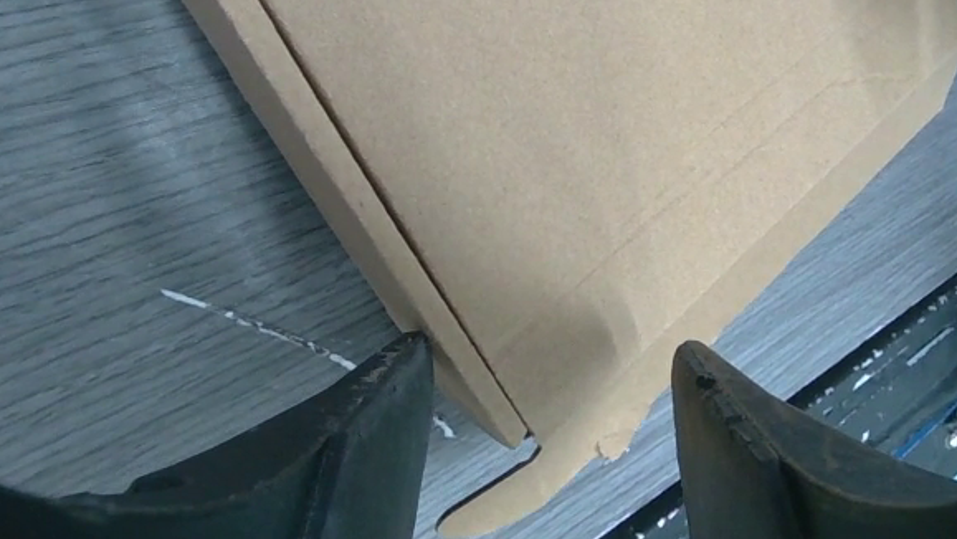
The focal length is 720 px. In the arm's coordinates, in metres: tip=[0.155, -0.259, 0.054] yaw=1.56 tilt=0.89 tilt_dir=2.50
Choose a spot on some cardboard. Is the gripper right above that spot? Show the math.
Cardboard: at (589, 66)
Spot straight below the gripper: (525, 340)
Gap right in the image ≈ 0.017 m
Gap up in the image ≈ 0.058 m
Image right, in the arm's axes = (cos(yaw), sin(yaw)) = (cos(1.56), sin(1.56)) = (0.011, 1.000)
Image up, in the arm's axes = (-sin(yaw), cos(yaw)) = (-1.000, 0.011)
Move = gap right × image right + gap up × image up = 0.017 × (0.011, 1.000) + 0.058 × (-1.000, 0.011) = (-0.058, 0.018) m
New position = tip + move = (0.155, -0.259) + (-0.058, 0.018) = (0.097, -0.241) m
Length of the move = √((-0.058)² + 0.018²) = 0.061 m
Lined up (within 0.02 m)? 0.061 ≥ 0.02, so no
